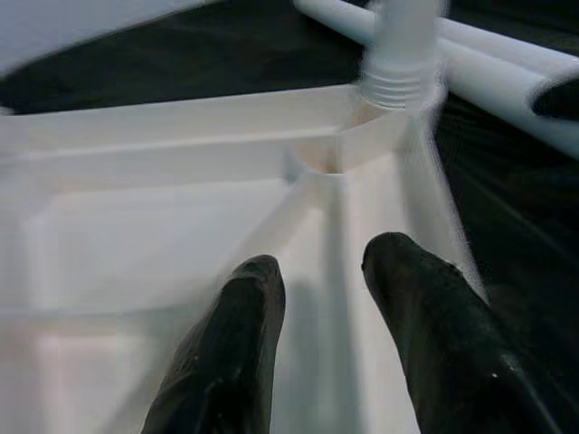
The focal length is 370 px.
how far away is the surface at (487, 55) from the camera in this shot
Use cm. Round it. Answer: Approximately 29 cm.
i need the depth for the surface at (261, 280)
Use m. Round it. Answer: Maybe 0.08 m.
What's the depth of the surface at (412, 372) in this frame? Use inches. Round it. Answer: That's 3 in.
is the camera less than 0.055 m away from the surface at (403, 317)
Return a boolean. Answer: false
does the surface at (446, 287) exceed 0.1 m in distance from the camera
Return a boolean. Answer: false
